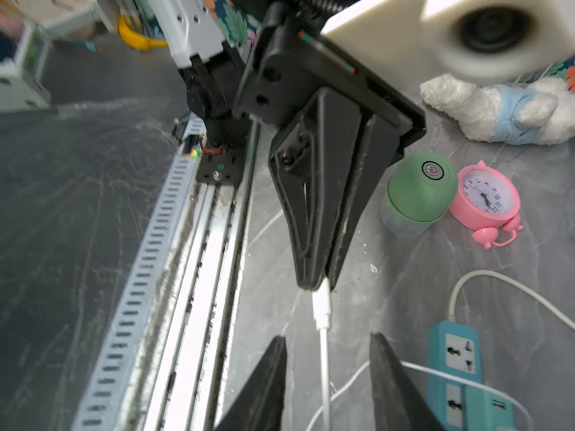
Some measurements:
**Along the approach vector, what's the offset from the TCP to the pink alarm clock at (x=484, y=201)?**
about 31.0 centimetres

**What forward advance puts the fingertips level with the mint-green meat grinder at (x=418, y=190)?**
about 22.5 centimetres

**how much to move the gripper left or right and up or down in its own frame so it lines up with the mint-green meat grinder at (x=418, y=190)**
right: 12.2 centimetres / down: 2.9 centimetres

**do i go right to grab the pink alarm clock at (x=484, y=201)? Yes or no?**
yes

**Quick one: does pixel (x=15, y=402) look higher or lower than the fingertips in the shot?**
lower

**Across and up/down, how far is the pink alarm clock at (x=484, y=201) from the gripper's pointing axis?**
right: 27.1 centimetres / down: 8.3 centimetres

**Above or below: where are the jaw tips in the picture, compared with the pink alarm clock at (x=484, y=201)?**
below

